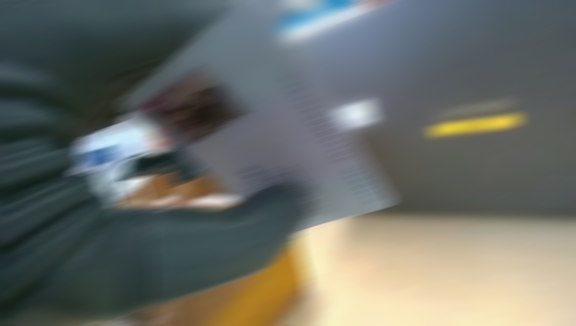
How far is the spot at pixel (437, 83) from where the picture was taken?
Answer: 0.293 metres
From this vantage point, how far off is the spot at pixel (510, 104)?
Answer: 0.272 metres
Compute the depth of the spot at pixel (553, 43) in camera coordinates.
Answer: 0.240 metres
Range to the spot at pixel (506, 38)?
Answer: 0.252 metres
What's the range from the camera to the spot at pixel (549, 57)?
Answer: 0.245 metres
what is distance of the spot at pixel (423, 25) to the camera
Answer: 0.275 metres
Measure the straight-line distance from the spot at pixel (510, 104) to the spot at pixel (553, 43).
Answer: 0.055 metres
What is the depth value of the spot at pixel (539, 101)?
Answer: 0.262 metres
